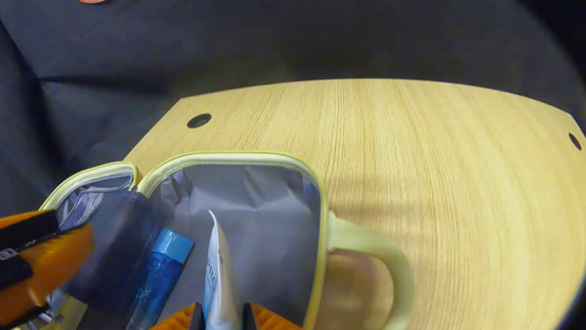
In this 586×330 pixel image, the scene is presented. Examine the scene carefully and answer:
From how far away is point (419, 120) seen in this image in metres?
0.375

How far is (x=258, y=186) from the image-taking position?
27.2 centimetres

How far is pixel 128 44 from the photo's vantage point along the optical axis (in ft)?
1.392

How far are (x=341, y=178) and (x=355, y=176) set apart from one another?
0.018 meters

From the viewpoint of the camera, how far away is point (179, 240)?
239 millimetres

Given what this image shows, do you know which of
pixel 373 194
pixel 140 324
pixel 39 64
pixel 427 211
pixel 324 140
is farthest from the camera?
pixel 39 64

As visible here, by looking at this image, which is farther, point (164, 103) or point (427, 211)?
point (164, 103)

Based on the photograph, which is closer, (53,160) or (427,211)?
(427,211)

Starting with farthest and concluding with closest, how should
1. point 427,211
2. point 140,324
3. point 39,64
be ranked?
point 39,64
point 427,211
point 140,324

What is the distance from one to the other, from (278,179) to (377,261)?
0.438 ft

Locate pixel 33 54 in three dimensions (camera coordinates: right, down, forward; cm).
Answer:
(-67.9, -41.5, 38.0)

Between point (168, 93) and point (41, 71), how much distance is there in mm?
448

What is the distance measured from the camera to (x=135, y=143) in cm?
58.6

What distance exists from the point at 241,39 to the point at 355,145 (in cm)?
29.8

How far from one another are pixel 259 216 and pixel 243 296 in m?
0.101

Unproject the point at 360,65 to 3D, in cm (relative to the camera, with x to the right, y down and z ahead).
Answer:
(13.8, -20.8, 44.1)

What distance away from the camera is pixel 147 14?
36.9 centimetres

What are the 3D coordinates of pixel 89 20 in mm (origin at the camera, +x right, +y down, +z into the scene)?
(-403, -402, 352)

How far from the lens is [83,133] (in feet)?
1.782

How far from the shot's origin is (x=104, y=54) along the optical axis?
43.6 centimetres

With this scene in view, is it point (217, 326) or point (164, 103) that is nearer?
point (217, 326)

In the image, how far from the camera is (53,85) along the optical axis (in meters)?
0.448

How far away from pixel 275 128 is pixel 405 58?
291 millimetres
